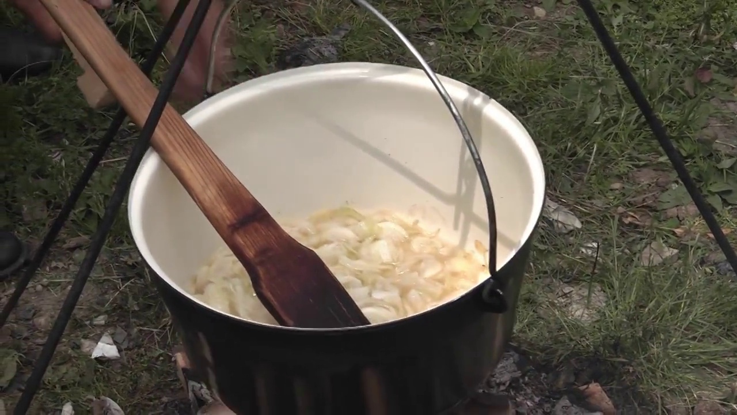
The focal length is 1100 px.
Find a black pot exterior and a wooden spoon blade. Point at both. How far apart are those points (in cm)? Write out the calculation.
Black pot exterior: pixel (349, 357), depth: about 67.0 cm
Wooden spoon blade: pixel (301, 288), depth: about 75.1 cm
Difference across the image: about 5.0 cm
Depth difference = 75.1 - 67.0 = 8.1 cm
Total distance = sqrt(difference across the image^2 + depth difference^2) = sqrt(5.0^2 + 8.1^2) = 9.5 cm
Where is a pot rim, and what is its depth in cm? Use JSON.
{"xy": [325, 74], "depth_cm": 86.7}
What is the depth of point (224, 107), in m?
0.844
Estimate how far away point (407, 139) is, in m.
0.901
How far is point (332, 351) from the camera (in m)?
0.666
